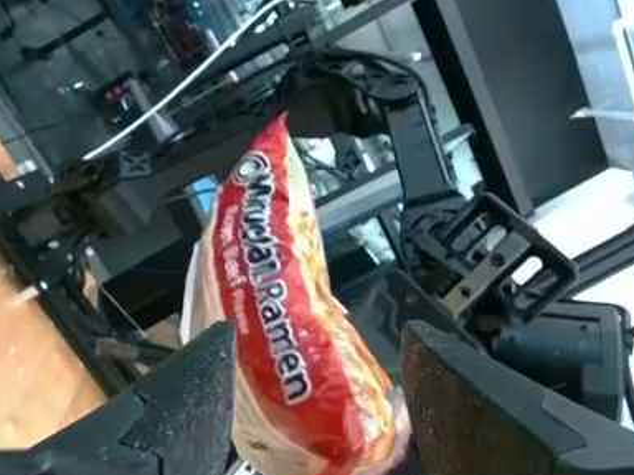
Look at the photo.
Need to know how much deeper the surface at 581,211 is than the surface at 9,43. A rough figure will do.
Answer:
Something like 0.6 meters.
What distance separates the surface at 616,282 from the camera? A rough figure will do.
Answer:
Close to 3.3 meters.
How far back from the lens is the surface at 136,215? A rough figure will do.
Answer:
I'd estimate 0.5 meters.
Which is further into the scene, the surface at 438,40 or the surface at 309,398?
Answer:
The more distant is the surface at 438,40.
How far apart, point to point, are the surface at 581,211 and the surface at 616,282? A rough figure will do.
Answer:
They're about 0.6 meters apart.
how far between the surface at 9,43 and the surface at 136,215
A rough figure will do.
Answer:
Roughly 3.2 meters in a straight line.
